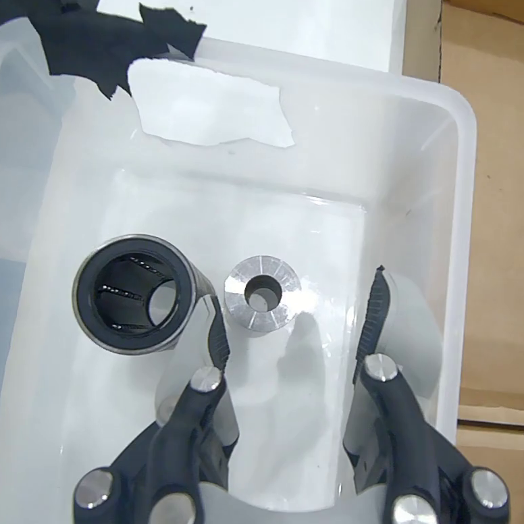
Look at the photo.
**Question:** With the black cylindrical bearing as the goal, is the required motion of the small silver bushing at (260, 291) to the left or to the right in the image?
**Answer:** Left.

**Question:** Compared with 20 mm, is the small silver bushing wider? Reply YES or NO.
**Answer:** YES.

